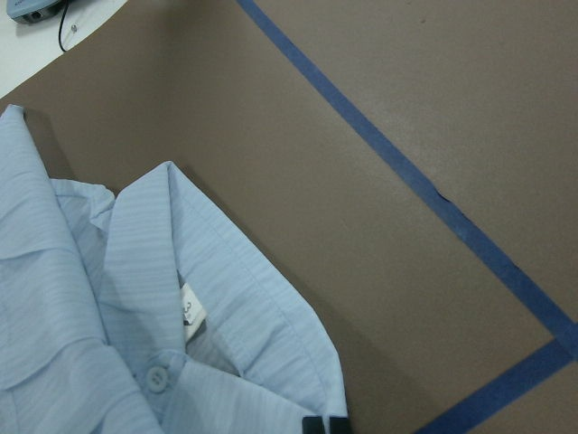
Quick one: depth of the spot at (x=378, y=122) (m)? Digits only.

0.240

Is the spot at (x=56, y=404) further away from the camera than the spot at (x=88, y=262)?

nope

Work out how far the spot at (x=368, y=382) is from the camera's viewpoint. Answer in m. Digits only.

0.181

What distance is the spot at (x=506, y=279) from the camera at (m)? Digits only.

0.182

What's the distance to the spot at (x=243, y=42) from the camera position (m)? Digits only.

0.309

What distance is there between the spot at (x=462, y=287) and the spot at (x=378, y=122) (m)? Digits only.

0.105

Estimate how far from the lens the spot at (x=462, y=287) is. Answer in m. Digits only.

0.186

Any idea how far the spot at (x=368, y=382) is from the spot at (x=56, y=404) (m)? Digits only.

0.153

